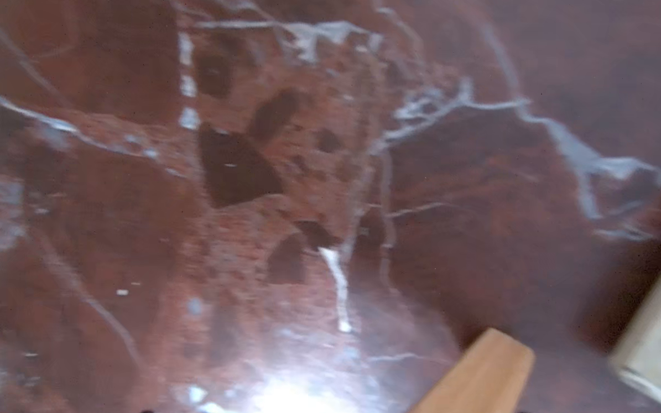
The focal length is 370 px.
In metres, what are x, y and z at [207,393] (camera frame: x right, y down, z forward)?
(-0.043, 0.062, 0.131)

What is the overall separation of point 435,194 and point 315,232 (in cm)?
3.9

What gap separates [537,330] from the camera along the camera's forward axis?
11.3 cm

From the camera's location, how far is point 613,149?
105mm

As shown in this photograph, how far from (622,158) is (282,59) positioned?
10.2 cm

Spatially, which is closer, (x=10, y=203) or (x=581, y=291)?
(x=581, y=291)

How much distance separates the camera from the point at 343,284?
0.394 feet

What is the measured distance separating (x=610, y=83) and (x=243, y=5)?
108mm

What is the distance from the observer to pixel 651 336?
0.097m

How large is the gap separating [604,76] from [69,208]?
0.173m

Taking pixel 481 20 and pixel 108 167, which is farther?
pixel 108 167

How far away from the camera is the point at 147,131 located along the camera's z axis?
124mm

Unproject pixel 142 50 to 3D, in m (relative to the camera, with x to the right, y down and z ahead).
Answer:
(-0.060, -0.047, 0.121)

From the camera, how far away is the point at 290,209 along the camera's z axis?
12.0 cm

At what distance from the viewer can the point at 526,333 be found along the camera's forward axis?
0.114 meters

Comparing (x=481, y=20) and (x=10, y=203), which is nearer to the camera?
(x=481, y=20)

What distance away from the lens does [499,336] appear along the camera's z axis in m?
0.113

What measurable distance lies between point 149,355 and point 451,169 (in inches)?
4.69

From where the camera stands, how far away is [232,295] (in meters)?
0.126

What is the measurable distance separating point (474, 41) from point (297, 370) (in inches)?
4.36

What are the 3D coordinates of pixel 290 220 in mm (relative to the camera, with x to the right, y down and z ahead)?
(-13, 4, 120)
